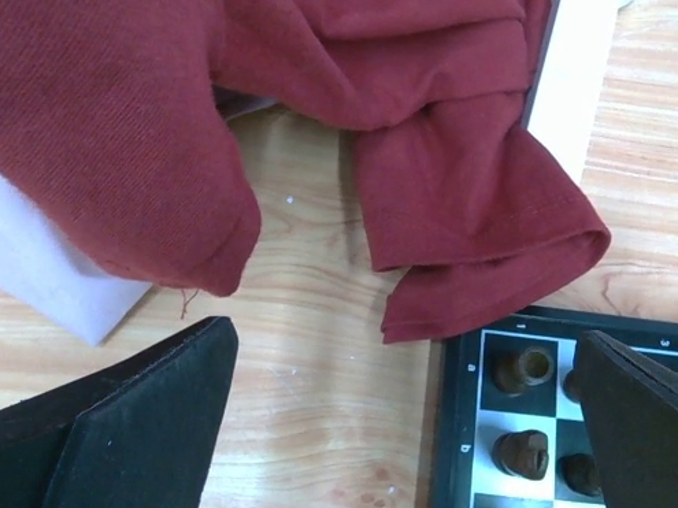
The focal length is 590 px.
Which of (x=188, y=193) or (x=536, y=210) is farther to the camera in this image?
(x=536, y=210)

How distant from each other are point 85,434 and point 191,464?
43 mm

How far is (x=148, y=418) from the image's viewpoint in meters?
0.104

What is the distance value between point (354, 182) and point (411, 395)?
101mm

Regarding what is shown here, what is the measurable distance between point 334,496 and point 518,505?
0.239 feet

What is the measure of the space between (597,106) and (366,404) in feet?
0.620

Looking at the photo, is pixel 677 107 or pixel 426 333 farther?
pixel 677 107

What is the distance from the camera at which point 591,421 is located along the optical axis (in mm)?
128

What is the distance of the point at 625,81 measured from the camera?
0.294 m

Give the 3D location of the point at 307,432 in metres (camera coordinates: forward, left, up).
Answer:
(0.246, 0.012, -0.074)

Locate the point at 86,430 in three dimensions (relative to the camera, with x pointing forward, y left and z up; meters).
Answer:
(0.086, 0.035, -0.025)

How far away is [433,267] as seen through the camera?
23.0cm

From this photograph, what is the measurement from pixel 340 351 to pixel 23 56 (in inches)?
7.22

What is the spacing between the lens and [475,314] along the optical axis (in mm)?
228

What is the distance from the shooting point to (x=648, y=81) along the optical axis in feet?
0.965

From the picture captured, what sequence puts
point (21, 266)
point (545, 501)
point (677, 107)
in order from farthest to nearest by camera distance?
point (677, 107)
point (21, 266)
point (545, 501)

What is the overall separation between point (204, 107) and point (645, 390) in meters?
0.097

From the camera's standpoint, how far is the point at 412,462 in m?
0.241

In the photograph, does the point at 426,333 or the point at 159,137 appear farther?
the point at 426,333

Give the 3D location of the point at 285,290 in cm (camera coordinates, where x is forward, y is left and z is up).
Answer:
(26.4, 2.3, -1.6)

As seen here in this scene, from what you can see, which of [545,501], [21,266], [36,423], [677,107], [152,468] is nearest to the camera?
[36,423]

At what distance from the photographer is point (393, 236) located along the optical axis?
0.235 meters

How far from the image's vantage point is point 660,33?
30.3 cm
